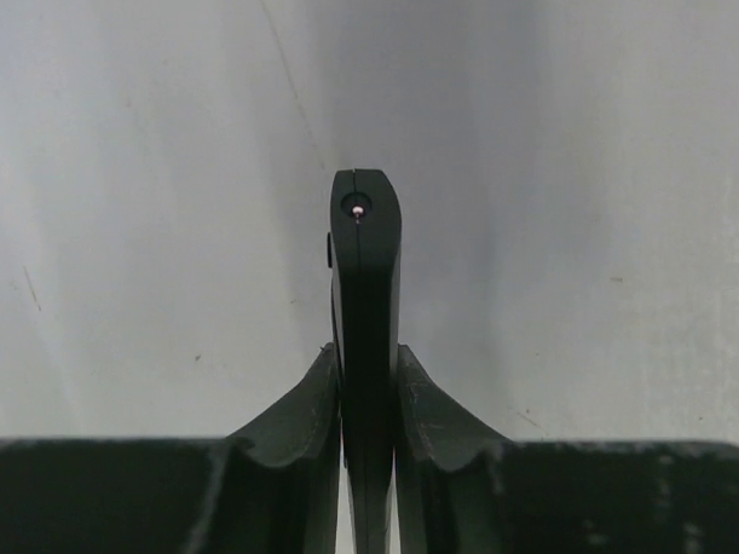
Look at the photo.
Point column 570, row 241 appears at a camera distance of 142 mm.
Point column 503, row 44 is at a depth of 136 mm.
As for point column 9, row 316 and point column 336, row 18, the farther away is point column 9, row 316.
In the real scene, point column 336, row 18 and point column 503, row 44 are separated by 55 mm, point to point.
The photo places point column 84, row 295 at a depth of 253 mm.
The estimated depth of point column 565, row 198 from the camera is 139 mm.
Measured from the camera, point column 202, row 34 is 178 mm away.
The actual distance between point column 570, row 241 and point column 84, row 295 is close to 242 mm.
